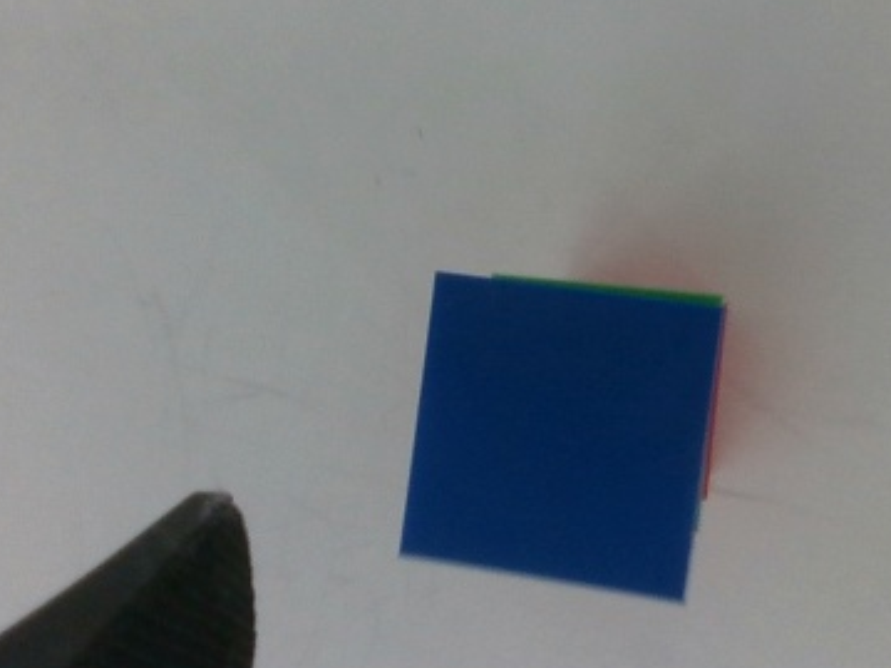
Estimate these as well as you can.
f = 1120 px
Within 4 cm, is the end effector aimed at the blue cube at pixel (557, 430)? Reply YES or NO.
YES.
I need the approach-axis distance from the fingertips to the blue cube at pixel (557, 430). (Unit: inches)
Roughly 3.0 in.
